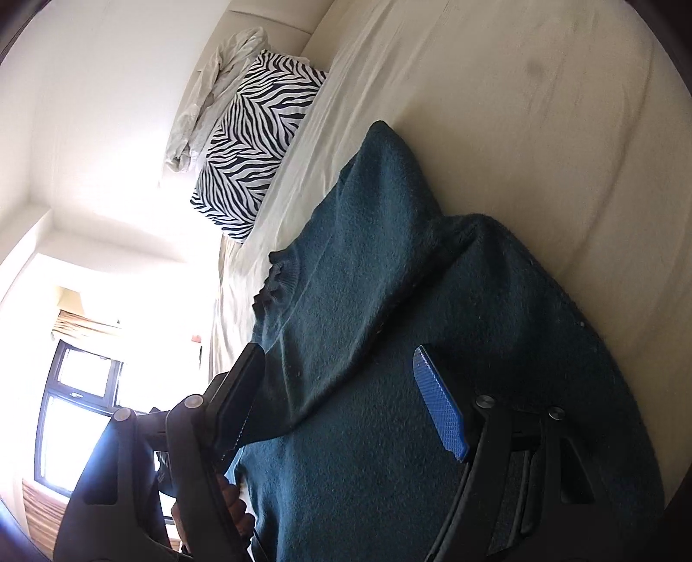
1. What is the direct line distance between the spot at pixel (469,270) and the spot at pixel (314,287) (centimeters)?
15.6 cm
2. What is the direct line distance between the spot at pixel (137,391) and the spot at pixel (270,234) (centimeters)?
275.2 cm
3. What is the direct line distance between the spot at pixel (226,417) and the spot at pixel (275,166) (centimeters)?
73.6 cm
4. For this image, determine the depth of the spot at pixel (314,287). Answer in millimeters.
246 mm
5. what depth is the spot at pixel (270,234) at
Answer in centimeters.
49.4 cm
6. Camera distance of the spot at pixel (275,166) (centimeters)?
69.2 cm
